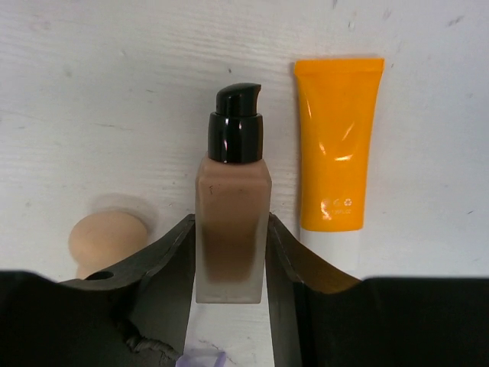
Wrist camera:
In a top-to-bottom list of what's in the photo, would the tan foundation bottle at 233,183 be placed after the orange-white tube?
yes
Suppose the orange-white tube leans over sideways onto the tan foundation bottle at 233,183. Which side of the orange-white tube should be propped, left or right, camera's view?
left
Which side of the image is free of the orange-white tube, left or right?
left
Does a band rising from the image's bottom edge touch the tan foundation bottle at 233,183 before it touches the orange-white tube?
yes
